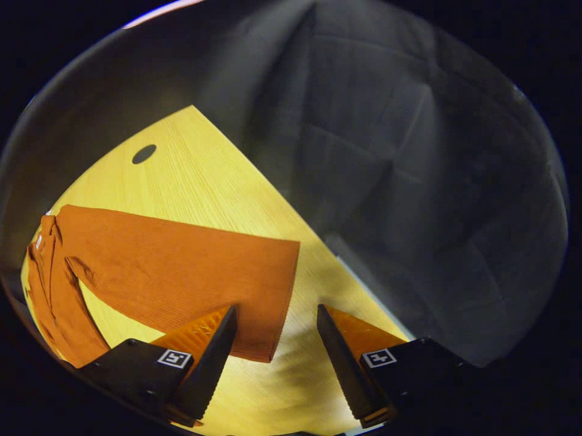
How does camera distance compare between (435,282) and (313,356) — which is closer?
(313,356)

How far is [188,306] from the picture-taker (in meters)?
0.139

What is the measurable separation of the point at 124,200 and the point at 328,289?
295mm

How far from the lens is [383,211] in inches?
20.11

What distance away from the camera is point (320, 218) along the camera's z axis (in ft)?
2.387

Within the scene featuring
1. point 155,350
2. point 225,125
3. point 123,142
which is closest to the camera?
point 155,350

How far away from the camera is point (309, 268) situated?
160mm

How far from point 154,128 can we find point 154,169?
0.192m

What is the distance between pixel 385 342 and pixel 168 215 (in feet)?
0.770

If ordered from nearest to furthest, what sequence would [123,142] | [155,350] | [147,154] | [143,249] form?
[155,350], [143,249], [147,154], [123,142]

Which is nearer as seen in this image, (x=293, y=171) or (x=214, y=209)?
(x=214, y=209)

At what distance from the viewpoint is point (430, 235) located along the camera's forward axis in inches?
16.77

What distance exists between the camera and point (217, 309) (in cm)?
13.9

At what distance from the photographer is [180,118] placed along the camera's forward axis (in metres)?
0.323

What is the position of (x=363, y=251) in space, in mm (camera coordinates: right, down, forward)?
(267, 138, 674)

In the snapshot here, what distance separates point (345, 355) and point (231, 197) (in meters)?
0.189

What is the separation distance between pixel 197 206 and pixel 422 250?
568 mm

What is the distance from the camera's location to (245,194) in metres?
0.204

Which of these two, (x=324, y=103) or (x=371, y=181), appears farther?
(x=371, y=181)

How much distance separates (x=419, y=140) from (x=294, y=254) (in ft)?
1.252

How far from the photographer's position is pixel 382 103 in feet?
1.050

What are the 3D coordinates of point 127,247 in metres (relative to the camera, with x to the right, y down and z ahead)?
(-0.191, 0.039, 0.168)

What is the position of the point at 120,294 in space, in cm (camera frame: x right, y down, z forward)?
(-18.5, 9.4, 13.6)
